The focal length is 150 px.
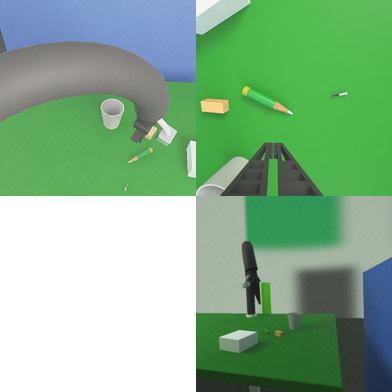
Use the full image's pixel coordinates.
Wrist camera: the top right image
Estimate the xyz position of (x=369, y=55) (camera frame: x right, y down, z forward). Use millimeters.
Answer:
(105, -59, 229)

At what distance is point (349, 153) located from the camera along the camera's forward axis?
0.27m

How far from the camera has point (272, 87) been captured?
0.25 m

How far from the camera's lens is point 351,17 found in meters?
0.22

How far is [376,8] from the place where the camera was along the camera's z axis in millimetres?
215

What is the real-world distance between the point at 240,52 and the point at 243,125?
0.441ft

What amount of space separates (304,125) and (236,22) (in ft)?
0.68

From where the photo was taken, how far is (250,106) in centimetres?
26.4

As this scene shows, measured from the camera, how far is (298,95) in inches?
9.89

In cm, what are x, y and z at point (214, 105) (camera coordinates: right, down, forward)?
(-14.3, 1.4, 25.0)

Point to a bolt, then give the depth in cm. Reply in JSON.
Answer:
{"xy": [344, 93], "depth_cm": 24.0}

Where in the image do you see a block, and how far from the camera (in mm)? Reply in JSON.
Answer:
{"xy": [215, 105], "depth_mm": 250}

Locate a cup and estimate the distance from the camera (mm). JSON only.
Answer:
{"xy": [219, 181], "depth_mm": 215}

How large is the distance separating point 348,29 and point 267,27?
0.12 meters

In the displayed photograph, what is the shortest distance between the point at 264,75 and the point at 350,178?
0.784 ft

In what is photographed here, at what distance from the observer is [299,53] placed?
0.774ft

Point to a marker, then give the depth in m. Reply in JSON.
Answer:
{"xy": [264, 99], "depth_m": 0.242}

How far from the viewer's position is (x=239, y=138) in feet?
0.93
